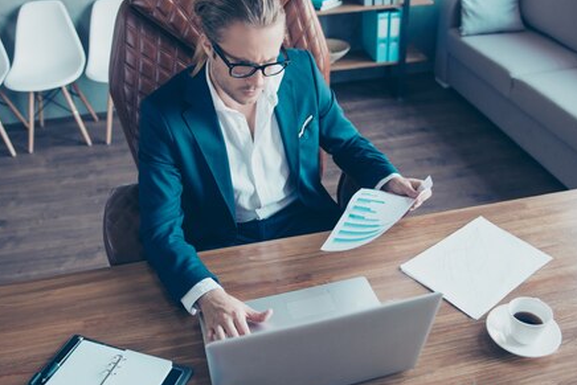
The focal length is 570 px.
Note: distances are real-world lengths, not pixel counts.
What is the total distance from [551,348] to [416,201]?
446 mm

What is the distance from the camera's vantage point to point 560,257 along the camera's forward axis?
123 centimetres

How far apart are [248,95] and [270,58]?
0.35 feet

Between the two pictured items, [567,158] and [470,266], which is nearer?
[470,266]

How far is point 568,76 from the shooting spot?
2.93 m

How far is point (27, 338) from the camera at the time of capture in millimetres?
1070

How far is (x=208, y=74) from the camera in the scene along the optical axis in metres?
1.40

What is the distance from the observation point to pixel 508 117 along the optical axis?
3150 millimetres

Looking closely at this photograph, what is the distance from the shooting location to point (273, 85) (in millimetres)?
1459

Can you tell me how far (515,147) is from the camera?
319cm

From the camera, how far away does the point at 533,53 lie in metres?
3.20

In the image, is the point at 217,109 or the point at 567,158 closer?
the point at 217,109

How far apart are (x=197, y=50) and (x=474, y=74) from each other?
8.00ft

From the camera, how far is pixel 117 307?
3.71ft

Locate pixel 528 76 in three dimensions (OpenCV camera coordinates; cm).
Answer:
(122, -59, 297)

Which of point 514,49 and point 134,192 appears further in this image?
point 514,49

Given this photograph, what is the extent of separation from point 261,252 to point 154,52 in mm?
622

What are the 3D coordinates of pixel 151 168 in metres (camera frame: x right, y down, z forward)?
(-0.32, -0.06, 1.34)

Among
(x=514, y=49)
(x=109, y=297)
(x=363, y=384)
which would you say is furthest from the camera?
(x=514, y=49)

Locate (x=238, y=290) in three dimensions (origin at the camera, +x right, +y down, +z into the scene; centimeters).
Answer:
(-10, 20, 115)

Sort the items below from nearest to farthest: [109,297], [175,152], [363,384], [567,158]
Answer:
[363,384], [109,297], [175,152], [567,158]

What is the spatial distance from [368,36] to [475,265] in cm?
279

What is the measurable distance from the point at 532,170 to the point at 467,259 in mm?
1967
